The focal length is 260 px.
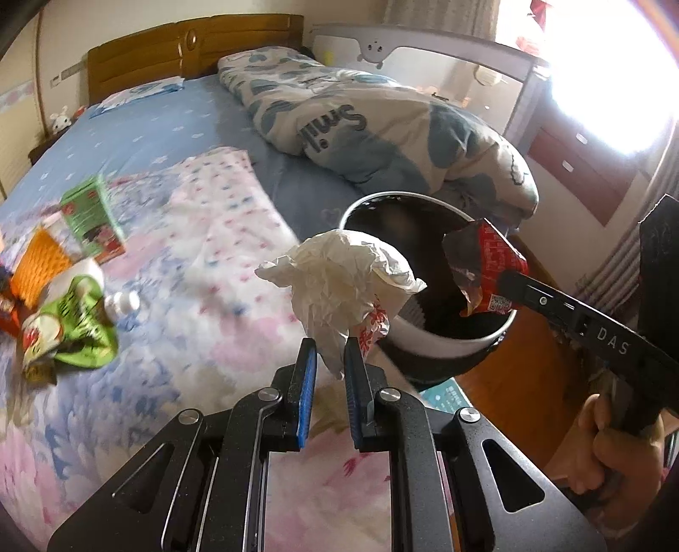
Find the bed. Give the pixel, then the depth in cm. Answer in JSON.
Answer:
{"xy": [178, 140], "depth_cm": 57.8}

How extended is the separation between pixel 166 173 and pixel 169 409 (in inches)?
13.02

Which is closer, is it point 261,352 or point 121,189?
point 261,352

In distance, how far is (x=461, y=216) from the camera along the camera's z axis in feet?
0.948

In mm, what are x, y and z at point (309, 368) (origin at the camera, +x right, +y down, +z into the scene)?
(-7, 34, 96)

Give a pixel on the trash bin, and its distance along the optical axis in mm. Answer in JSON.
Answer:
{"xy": [450, 340], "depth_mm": 174}

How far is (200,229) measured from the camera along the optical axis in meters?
0.242

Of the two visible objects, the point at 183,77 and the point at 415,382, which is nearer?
the point at 415,382

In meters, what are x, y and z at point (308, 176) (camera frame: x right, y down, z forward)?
(-0.034, -0.185, 0.448)

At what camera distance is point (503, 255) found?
0.458 ft

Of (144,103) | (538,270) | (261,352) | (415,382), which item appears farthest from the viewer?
(538,270)

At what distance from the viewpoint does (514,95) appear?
48.9cm

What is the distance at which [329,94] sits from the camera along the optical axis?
0.408 metres

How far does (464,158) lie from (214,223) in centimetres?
40.1

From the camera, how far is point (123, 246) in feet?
0.679

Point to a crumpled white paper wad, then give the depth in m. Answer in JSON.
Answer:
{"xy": [340, 276], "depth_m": 0.112}

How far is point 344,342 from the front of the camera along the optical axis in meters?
0.113

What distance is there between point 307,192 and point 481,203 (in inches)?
14.60

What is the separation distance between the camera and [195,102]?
87.9cm

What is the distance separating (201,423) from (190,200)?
0.280 m
